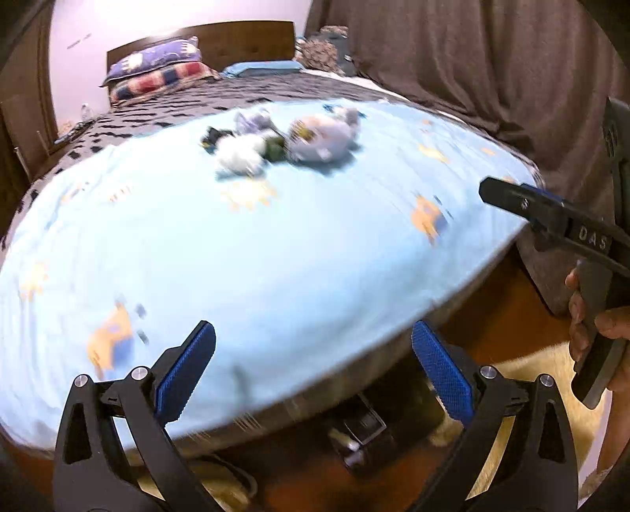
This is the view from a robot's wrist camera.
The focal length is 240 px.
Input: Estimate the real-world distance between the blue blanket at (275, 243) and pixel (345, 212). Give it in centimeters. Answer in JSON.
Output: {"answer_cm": 7.2}
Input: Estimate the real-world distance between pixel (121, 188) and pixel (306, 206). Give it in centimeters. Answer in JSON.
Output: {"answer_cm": 26.2}
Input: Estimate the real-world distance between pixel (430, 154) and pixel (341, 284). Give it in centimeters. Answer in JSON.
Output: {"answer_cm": 28.7}
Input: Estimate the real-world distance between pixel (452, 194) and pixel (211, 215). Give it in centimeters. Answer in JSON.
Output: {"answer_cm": 26.5}
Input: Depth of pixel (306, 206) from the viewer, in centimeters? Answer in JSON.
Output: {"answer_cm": 22.0}
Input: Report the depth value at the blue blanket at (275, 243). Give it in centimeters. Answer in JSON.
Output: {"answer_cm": 18.5}
